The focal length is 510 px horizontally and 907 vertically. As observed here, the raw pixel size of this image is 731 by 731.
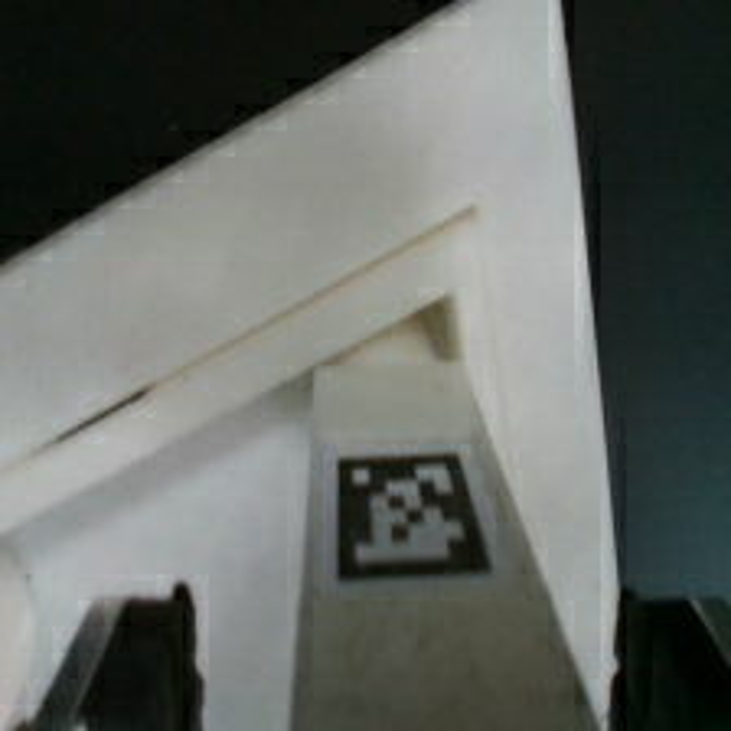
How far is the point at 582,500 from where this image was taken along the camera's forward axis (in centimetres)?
11.2

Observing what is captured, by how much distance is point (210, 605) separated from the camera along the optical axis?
140 millimetres

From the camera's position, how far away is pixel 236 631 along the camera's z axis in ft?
0.467

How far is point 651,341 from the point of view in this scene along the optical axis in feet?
0.453

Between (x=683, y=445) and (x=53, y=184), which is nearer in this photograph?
(x=53, y=184)

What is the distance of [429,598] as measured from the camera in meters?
0.065

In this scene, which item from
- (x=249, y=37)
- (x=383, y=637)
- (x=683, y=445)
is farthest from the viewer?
(x=683, y=445)

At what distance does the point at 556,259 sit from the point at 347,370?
0.142 ft

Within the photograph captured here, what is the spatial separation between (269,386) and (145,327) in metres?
0.024

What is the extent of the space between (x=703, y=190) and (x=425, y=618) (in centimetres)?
11.1

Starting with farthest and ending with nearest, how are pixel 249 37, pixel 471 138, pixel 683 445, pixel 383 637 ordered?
pixel 683 445 > pixel 249 37 > pixel 471 138 > pixel 383 637

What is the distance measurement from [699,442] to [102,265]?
0.152 metres

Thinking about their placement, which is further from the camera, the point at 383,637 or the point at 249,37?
the point at 249,37

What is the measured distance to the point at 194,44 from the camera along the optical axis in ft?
0.383

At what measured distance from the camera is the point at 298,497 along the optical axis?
13.6 cm

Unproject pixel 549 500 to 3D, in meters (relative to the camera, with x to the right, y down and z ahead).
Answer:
(0.039, 0.017, 0.111)

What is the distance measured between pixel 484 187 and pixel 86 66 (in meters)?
0.089

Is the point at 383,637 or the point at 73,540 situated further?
the point at 73,540

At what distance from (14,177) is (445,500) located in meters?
0.109

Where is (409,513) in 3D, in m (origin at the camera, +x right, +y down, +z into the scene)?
(0.006, 0.013, 0.076)

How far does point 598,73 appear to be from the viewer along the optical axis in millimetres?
124

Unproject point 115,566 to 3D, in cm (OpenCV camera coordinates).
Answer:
(-6.7, 3.1, 13.6)

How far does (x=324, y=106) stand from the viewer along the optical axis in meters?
0.093
